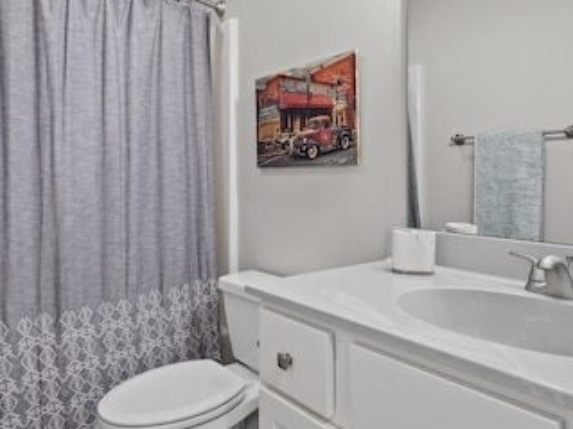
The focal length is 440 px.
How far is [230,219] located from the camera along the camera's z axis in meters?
2.11

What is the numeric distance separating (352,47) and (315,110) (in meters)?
0.27

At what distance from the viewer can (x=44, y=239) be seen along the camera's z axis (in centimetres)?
160

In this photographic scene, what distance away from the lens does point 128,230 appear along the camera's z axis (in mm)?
1816

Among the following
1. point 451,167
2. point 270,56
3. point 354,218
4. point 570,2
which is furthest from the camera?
point 270,56

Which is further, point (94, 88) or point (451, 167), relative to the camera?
point (94, 88)

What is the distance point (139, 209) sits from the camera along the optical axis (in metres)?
1.84

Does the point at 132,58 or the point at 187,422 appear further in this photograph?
the point at 132,58

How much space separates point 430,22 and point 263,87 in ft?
2.62

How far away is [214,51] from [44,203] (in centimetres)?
108

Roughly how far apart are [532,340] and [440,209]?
42cm

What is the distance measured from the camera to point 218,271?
2.17m

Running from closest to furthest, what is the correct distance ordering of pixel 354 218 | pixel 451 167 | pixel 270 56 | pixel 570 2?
pixel 570 2 → pixel 451 167 → pixel 354 218 → pixel 270 56

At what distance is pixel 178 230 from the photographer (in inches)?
77.1

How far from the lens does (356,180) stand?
1541 millimetres

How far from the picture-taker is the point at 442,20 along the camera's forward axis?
125 cm

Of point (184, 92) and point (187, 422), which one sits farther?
point (184, 92)

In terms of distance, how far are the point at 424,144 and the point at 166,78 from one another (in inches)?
45.5

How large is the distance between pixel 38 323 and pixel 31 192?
1.56ft

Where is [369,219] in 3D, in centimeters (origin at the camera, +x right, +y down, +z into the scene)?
(27, 1, 151)

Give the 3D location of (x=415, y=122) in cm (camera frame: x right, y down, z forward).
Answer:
(39, -29, 135)

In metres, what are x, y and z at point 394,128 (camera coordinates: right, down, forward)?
(0.34, -0.28, 1.41)

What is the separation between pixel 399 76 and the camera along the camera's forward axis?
1.36 meters
